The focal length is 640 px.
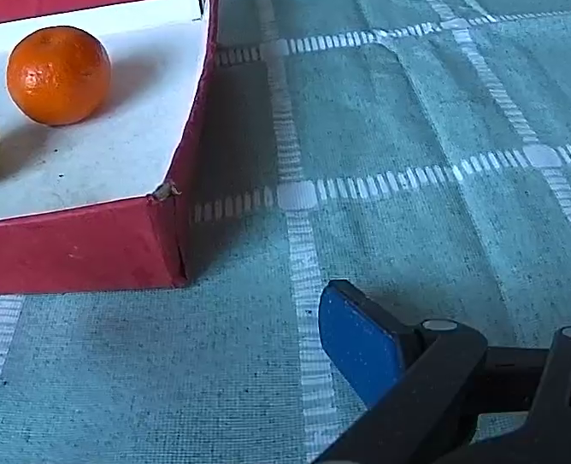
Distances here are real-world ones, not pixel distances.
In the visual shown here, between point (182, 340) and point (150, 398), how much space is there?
2.0cm

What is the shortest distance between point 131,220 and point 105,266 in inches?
0.79

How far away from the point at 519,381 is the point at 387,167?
13.3 centimetres

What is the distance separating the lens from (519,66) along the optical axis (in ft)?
0.856

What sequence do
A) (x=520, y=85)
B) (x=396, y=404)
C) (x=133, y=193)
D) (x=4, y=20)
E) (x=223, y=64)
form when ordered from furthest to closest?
(x=4, y=20) → (x=223, y=64) → (x=520, y=85) → (x=133, y=193) → (x=396, y=404)

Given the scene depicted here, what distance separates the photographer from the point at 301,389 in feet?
0.519

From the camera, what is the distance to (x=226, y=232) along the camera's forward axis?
20.3 centimetres

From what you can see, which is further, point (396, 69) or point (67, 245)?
point (396, 69)

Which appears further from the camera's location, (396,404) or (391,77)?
(391,77)

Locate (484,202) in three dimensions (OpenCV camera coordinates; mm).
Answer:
(65, -8, 201)

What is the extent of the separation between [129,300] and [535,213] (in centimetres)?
12.9

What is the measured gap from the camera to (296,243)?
0.647 ft

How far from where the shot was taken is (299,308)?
0.583 feet

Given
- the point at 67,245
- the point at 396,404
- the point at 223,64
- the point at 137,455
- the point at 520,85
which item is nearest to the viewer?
the point at 396,404

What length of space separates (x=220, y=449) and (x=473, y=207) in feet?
0.359

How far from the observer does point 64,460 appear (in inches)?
5.73

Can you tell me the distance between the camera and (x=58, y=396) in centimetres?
16.1

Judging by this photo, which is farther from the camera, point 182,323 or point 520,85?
point 520,85

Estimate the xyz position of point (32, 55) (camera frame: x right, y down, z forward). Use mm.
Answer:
(-102, -71, 238)

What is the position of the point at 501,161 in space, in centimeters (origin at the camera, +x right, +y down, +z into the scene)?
(7.6, -2.2, 21.5)

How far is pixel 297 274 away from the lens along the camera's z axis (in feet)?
0.614

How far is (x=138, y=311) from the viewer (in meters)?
0.182

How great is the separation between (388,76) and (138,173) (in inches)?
4.44
